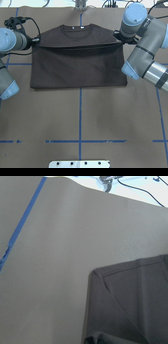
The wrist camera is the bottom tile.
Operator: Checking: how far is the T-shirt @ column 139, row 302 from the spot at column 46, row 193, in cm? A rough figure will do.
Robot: 29 cm.
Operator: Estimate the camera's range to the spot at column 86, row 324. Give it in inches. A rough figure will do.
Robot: 9 in.
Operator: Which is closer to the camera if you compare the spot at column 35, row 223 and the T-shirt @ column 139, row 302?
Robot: The T-shirt @ column 139, row 302.
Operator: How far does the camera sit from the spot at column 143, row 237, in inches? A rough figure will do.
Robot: 13 in.
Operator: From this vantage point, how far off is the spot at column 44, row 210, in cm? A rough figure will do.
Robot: 33 cm.
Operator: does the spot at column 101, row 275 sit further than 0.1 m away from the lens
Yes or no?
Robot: Yes.
